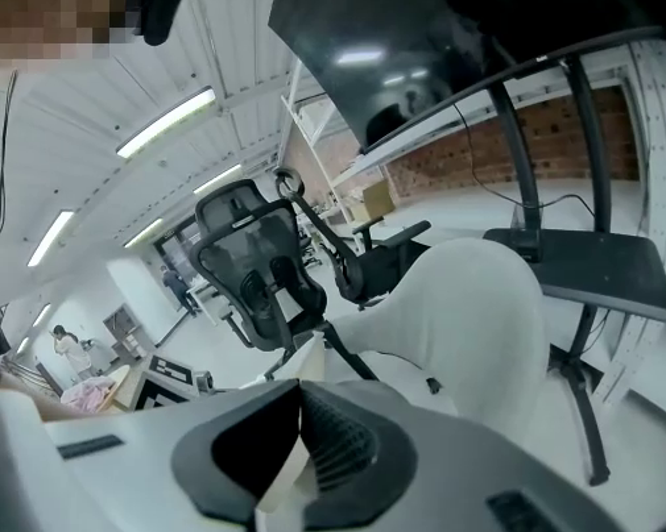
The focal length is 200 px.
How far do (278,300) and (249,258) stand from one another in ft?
0.750

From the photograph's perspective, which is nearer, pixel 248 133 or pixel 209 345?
pixel 209 345

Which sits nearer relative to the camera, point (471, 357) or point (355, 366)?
point (471, 357)

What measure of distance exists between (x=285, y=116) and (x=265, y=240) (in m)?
3.487

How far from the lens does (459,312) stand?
0.822ft

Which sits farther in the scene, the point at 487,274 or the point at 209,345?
the point at 209,345

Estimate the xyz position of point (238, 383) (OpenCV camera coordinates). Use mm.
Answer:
(-761, 966, 1346)

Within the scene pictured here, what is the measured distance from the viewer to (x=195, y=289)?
250.1cm

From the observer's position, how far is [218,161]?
3.615 metres

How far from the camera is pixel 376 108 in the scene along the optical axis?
1.712 ft

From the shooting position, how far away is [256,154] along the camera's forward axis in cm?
406.5

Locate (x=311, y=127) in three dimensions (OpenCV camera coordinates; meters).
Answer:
(-0.138, -1.105, 1.423)

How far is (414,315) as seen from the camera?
0.350 m

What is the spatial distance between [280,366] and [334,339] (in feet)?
2.753

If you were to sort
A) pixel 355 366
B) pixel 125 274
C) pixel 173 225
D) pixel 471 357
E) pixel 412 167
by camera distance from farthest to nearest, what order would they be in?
1. pixel 173 225
2. pixel 125 274
3. pixel 412 167
4. pixel 355 366
5. pixel 471 357

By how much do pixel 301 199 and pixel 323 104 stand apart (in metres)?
1.179

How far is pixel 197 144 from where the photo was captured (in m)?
2.562

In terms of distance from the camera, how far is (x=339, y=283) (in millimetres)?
1069

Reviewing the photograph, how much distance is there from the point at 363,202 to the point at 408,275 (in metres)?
1.122

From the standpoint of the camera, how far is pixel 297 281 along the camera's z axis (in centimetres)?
100.1

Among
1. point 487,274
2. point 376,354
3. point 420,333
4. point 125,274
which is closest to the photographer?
point 487,274

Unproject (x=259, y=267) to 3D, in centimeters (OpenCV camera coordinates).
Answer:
(-33.3, 0.6, 86.0)

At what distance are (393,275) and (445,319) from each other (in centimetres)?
67.9
